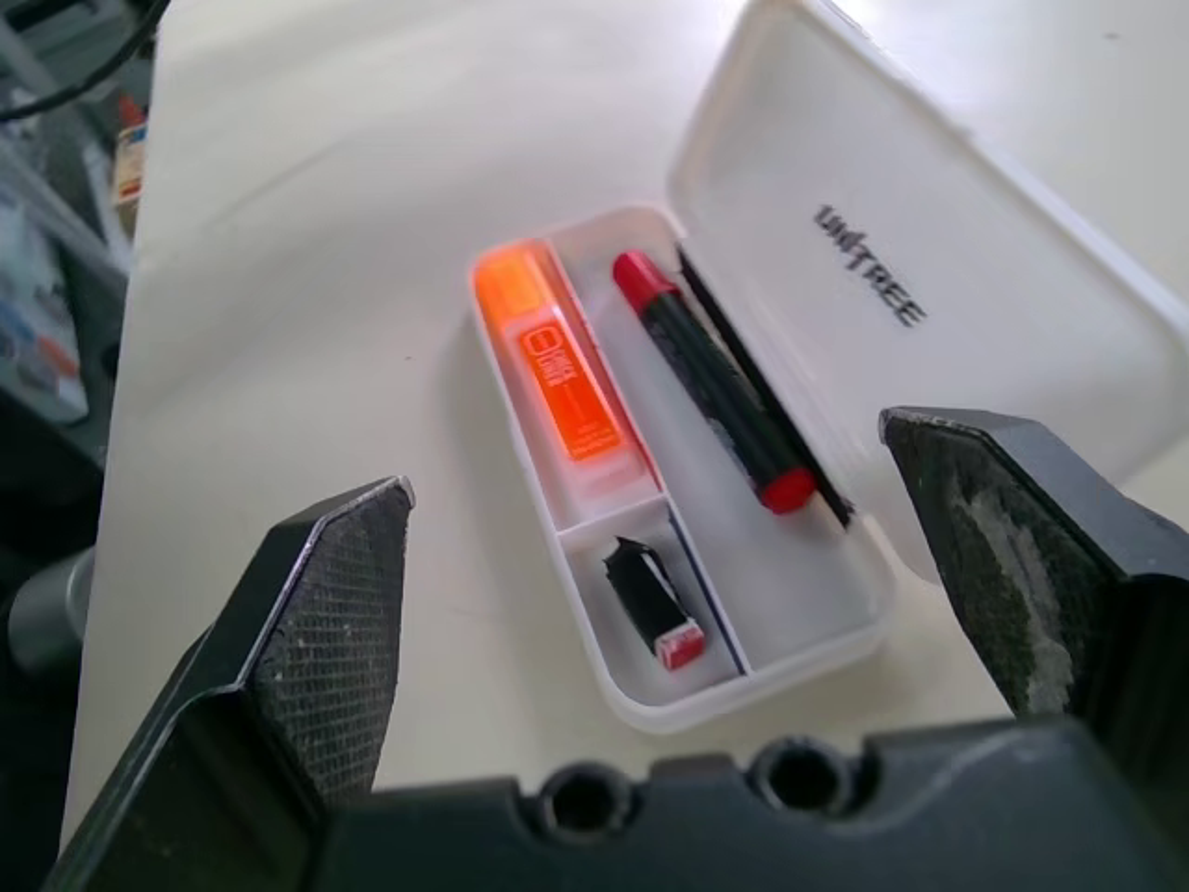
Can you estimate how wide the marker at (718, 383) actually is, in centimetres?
I'd estimate 1.9 cm.

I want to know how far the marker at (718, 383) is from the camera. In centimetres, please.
It's 23.7 cm away.

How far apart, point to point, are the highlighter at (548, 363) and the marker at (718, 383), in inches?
The distance is about 2.3 in.

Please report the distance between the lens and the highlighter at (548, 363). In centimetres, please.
Depth: 25.4 cm.

